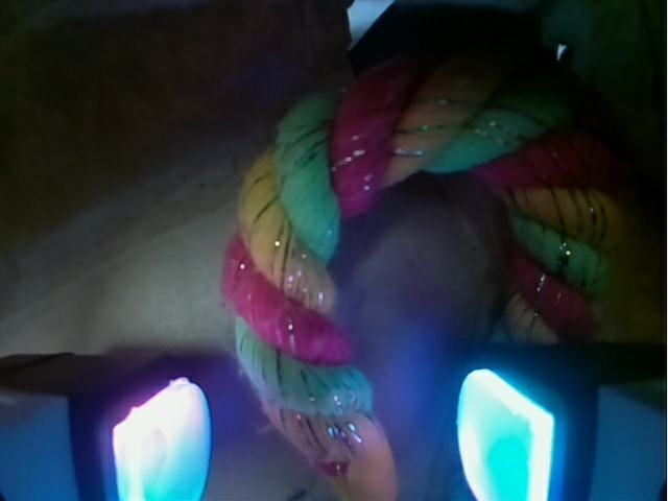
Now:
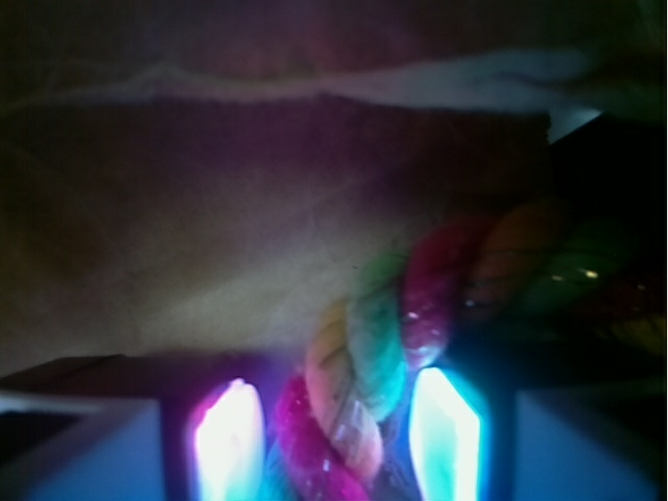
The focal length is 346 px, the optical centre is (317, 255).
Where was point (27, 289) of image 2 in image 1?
out of view
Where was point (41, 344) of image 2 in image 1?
out of view
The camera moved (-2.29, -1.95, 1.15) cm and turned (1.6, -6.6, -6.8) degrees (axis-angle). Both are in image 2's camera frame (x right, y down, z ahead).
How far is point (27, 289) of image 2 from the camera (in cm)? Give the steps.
In image 1: out of view, so can't triangulate
Depth ≈ 6.8 cm
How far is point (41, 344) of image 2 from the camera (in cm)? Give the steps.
In image 1: out of view, so can't triangulate
Depth ≈ 6.8 cm
